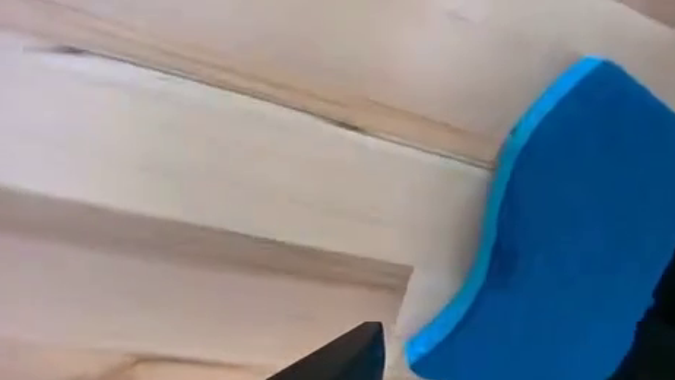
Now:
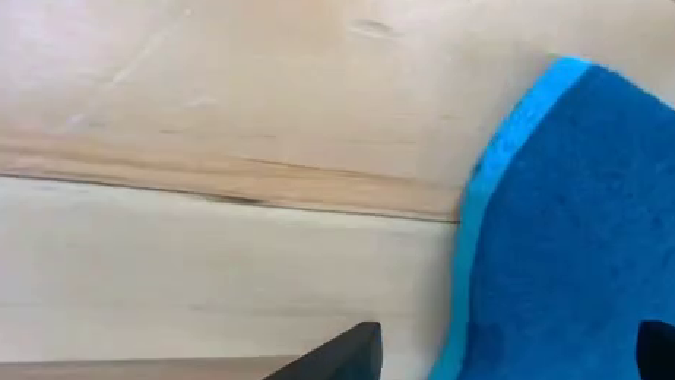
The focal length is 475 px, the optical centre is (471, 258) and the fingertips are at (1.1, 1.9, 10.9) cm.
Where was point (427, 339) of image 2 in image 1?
[458, 262]
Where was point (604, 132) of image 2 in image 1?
[612, 112]
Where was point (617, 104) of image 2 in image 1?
[624, 93]
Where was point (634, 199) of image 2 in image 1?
[629, 167]
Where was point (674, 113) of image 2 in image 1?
[666, 106]
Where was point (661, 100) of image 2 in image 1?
[660, 99]
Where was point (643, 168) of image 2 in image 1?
[637, 147]
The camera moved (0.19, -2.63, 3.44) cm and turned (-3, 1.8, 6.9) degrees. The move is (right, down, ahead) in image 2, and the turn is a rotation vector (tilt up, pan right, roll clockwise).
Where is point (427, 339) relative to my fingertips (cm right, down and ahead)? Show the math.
In image 1: (458, 262)
Lens distortion: small
With the camera's turn undone = (458, 262) rotated by (3, -1.8, -6.9) degrees = (442, 240)
Shift in y = 240 - 339 = -99 px
Pixels from centre = 240 - 258 = -18 px
Depth = (focal length * move down - pixels from centre * move ahead) / shift = (475 * (-2.63) - (-18) * 3.44) / (-99) = (-1249.25 - (-61.92)) / (-99) = -1187.33 / (-99) = 12.0 cm
Right of the camera = (x - centre x) * depth / focal length = (427 - 471) * 12.0 / 475 = -1.1 cm
Down from the camera = (y - centre y) * depth / focal length = (339 - 258) * 12.0 / 475 = 2.0 cm
From the fingertips = (right, down, depth) - fingertips = (-1.1, 2.0, 12.0) - (1.1, 1.9, 10.9) = (-2.2, 0.1, 1.1) cm
Between the fingers? maybe
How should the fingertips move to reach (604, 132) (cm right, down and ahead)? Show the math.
In image 1: (612, 112)
Lens distortion: small
With the camera's turn undone = (612, 112) rotated by (3, -1.8, -6.9) degrees = (578, 70)
Shift in y = 70 - 132 = -62 px
Pixels from centre = 70 - 258 = -188 px
Depth = (focal length * move down - pixels from centre * move ahead) / shift = (475 * (-2.63) - (-188) * 3.44) / (-62) = (-1249.25 - (-646.72)) / (-62) = -602.53 / (-62) = 9.7 cm
Right of the camera = (x - centre x) * depth / focal length = (604 - 471) * 9.7 / 475 = 2.7 cm
Down from the camera = (y - centre y) * depth / focal length = (132 - 258) * 9.7 / 475 = -2.6 cm
From the fingertips = (right, down, depth) - fingertips = (2.7, -2.6, 9.7) - (1.1, 1.9, 10.9) = (1.6, -4.5, -1.2) cm
Between the fingers? no
